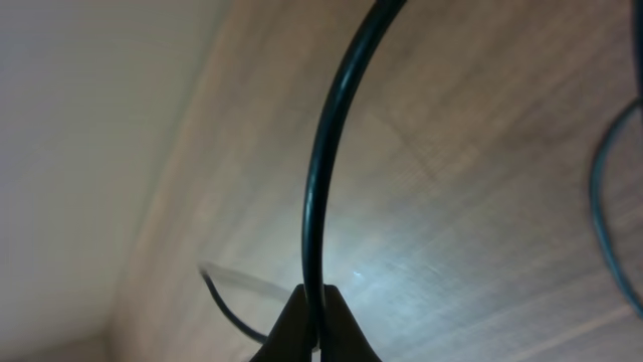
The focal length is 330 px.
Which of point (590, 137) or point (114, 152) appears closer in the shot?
point (590, 137)

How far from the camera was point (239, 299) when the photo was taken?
0.457m

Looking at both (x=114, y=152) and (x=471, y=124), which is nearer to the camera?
(x=471, y=124)

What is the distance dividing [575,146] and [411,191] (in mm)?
114

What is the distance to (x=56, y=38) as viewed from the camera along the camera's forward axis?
0.391m

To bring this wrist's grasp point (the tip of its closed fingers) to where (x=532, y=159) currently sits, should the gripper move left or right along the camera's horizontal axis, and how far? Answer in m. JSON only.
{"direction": "right", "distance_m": 0.141}

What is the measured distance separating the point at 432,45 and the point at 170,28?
0.373 meters

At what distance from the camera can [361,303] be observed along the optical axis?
0.313m

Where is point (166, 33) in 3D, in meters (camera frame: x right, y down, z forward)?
(-0.214, -0.206, 0.455)

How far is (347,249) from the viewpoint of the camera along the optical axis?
32.3 centimetres

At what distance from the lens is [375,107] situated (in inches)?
11.61

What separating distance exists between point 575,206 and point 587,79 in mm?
76

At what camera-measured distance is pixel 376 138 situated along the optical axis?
0.969 ft

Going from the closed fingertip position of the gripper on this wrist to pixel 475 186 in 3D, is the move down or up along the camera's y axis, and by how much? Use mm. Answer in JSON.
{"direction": "up", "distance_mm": 30}

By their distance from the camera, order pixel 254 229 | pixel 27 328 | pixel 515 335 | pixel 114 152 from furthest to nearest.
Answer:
pixel 27 328 → pixel 114 152 → pixel 254 229 → pixel 515 335

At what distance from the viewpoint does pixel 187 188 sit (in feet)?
1.827

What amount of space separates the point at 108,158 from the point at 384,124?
499mm

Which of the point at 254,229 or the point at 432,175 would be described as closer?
the point at 432,175

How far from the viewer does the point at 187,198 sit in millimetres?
558

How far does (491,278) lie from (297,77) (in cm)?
26.9

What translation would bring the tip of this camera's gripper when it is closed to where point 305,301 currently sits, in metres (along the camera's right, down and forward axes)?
(-0.003, -0.005, -0.015)

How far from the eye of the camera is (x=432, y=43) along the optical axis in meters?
0.256

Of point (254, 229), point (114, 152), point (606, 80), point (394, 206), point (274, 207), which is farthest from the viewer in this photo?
point (114, 152)

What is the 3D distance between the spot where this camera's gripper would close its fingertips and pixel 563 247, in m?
0.189

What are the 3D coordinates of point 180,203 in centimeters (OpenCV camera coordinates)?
(-24.5, 4.2, 57.7)

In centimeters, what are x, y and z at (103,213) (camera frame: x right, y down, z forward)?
(-42.5, 6.6, 64.1)
